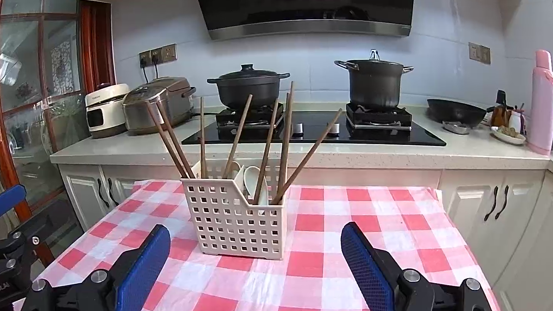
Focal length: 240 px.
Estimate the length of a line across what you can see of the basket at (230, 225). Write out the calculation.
Physical size ~ 14.5 cm
Edges: (233, 169), (233, 255)
Size in the image = 255 - 169 = 86 px
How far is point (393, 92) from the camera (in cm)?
67.0
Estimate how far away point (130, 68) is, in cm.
122.1
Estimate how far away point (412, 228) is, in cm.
38.2
